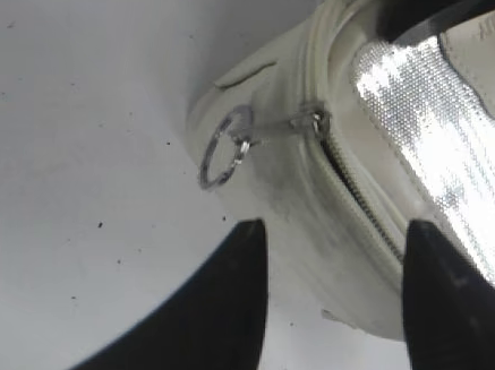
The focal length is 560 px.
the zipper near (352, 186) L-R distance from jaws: 0.005 m to the right
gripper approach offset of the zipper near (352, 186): 0.045 m
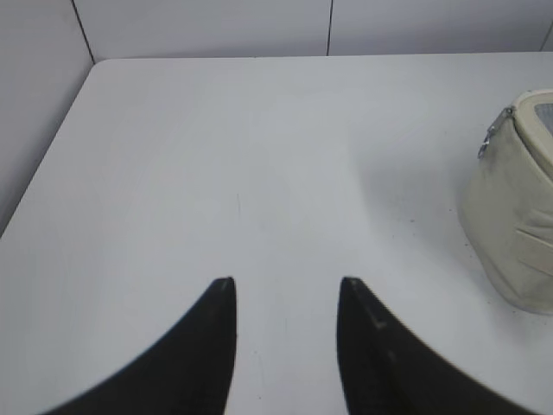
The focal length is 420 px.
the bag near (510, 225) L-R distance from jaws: 0.191 m to the right
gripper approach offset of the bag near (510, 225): 0.227 m
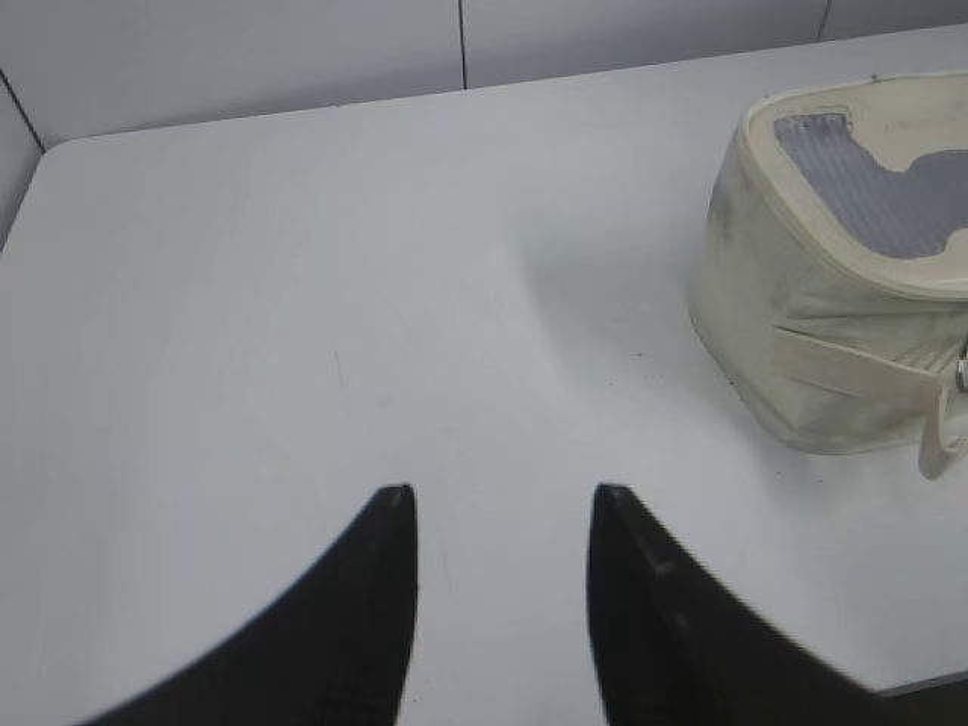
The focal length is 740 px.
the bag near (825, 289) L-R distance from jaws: 0.154 m to the right
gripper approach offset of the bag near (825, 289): 0.234 m
